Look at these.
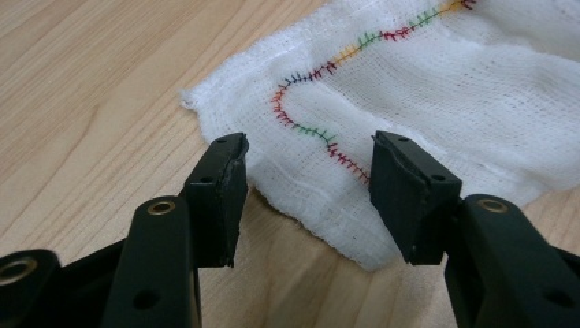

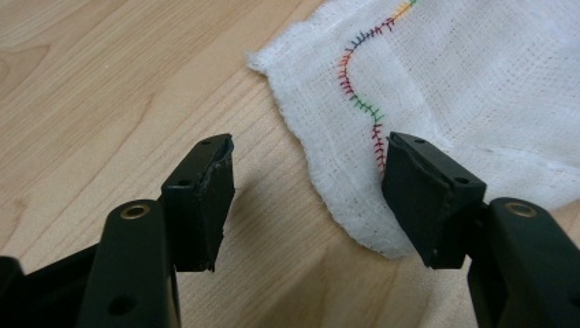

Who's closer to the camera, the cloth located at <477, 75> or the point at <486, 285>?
the point at <486, 285>
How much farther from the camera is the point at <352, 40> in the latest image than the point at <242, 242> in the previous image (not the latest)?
2.5 cm
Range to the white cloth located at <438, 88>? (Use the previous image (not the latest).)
12.0 cm
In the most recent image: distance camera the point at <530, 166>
9.9 cm
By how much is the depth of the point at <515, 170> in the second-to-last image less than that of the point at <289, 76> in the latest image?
2.5 cm
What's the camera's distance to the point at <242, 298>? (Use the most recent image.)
9.7 cm
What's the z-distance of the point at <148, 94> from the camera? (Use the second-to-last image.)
12.8 cm
